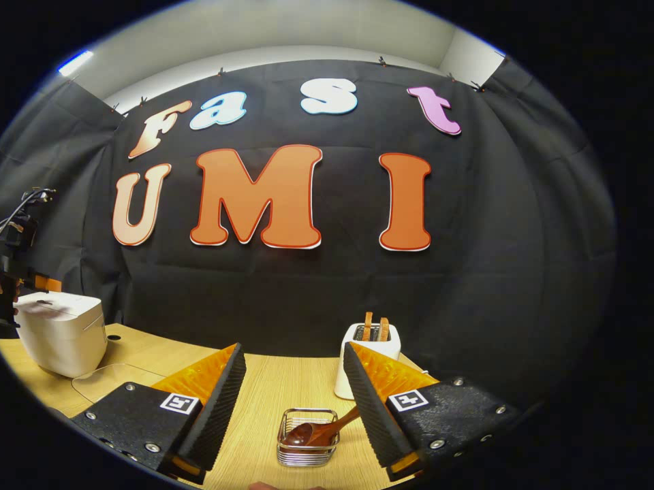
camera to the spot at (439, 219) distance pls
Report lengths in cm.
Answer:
approximately 55.9 centimeters
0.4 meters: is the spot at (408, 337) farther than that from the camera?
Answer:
yes
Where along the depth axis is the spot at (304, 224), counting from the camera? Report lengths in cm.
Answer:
approximately 52.5 centimeters
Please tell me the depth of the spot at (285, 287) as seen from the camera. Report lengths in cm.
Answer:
approximately 53.7 centimeters
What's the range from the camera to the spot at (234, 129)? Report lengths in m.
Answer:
approximately 0.540 meters
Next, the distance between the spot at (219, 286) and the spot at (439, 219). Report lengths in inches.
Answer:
approximately 25.3 inches
